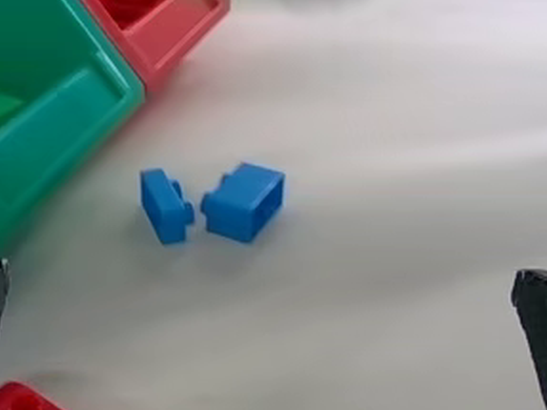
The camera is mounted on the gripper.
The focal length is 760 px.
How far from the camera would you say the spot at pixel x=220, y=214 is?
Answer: 0.264 m.
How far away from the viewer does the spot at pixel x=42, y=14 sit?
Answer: 0.281 m.
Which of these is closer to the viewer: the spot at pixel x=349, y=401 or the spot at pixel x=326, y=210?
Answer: The spot at pixel x=349, y=401.
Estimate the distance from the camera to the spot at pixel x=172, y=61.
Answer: 0.318 m.
